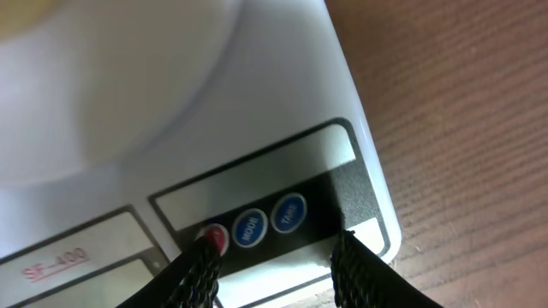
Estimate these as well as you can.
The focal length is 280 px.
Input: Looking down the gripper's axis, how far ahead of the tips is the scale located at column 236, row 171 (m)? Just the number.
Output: 0.006
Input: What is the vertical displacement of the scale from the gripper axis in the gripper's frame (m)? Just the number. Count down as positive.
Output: -0.028
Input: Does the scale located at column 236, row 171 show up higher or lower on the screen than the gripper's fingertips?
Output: higher
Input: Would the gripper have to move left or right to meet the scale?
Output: left
